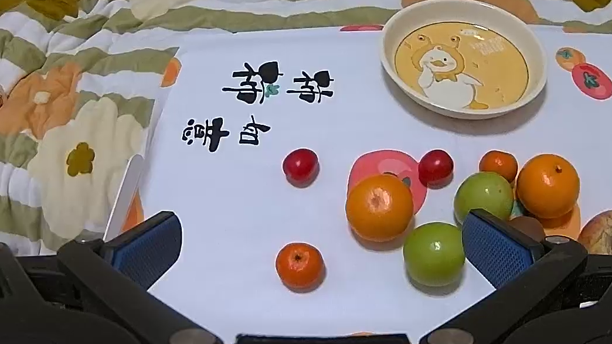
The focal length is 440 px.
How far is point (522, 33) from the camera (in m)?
0.495
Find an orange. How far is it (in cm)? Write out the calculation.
Location: (381, 199)
Opposite edges: (379, 174), (379, 241)
Apparent span = 241 − 174 = 67 px
Real span ≈ 5.6 cm
Distance from the camera = focal length × real span / apparent span = 440 × 5.6 / 67 = 36.8 cm
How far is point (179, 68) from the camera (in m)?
0.545
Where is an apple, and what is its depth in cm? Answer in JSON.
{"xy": [433, 252], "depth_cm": 31.6}
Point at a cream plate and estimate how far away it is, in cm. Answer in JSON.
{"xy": [466, 59], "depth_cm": 50.2}
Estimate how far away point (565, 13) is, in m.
0.811
